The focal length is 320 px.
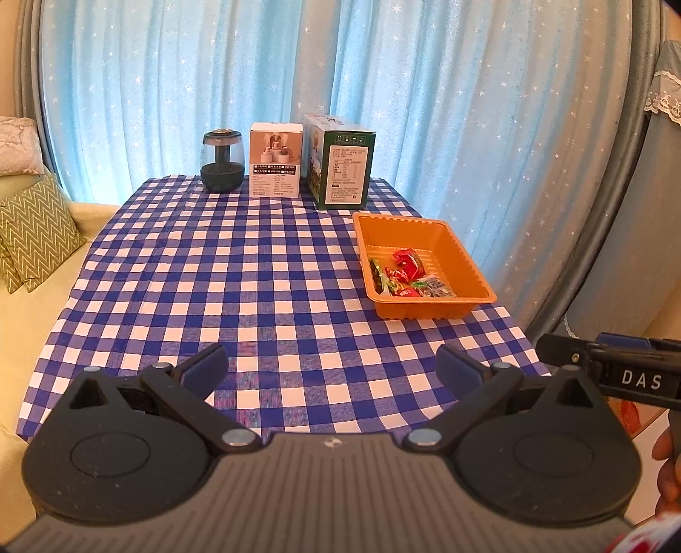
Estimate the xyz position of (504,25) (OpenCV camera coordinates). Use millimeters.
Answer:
(565, -795, 692)

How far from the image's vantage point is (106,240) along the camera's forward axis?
0.577m

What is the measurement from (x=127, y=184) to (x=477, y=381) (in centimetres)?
146.9

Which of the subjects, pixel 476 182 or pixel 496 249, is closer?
pixel 476 182

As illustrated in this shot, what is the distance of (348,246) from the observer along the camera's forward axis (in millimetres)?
662

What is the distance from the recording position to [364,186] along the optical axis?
778mm

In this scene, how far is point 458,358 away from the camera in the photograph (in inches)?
4.35

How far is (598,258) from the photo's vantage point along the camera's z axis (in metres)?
0.998

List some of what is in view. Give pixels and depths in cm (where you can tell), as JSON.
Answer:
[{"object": "snacks", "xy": [404, 277], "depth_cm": 56.8}, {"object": "green box", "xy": [345, 170], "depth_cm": 73.9}, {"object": "dark jar", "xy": [222, 160], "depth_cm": 80.7}, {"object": "orange tray", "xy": [434, 313], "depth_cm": 49.1}, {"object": "white box", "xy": [276, 160], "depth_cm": 77.1}, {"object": "zigzag cushion", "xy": [34, 230]}]

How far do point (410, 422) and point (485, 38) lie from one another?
1087 mm

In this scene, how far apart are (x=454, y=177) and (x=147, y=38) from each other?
1254 millimetres

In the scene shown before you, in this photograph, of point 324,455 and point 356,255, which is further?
point 356,255

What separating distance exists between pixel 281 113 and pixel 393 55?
0.442m

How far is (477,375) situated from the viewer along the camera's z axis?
9.4 cm

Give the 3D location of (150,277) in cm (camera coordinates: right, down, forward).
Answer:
(-32.8, 1.7, 50.8)

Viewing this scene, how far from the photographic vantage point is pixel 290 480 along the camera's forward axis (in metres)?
0.047

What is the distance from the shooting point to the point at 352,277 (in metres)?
0.579

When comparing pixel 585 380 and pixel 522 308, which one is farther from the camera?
pixel 522 308
